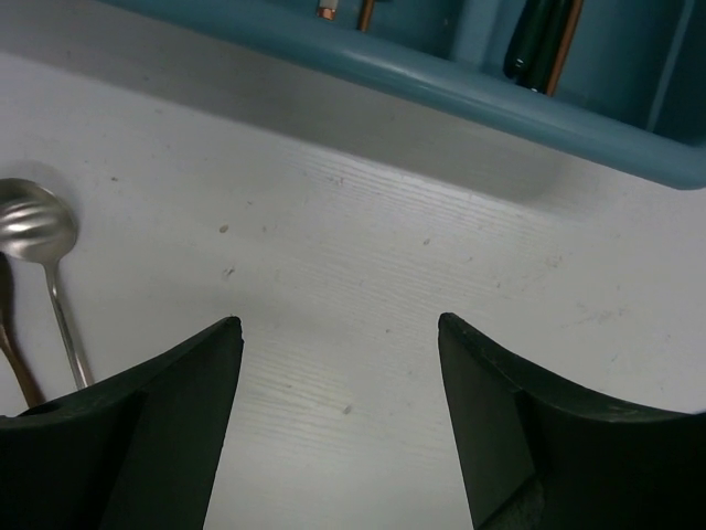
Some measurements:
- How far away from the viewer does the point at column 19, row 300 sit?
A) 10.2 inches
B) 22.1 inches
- A
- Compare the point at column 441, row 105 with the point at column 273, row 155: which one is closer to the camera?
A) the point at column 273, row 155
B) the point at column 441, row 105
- B
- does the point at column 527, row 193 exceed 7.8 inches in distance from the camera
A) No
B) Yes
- B
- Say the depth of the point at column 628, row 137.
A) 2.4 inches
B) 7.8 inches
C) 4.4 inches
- B
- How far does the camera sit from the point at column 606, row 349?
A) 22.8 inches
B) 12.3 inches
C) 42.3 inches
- B
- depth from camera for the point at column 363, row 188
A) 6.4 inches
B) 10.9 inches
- B
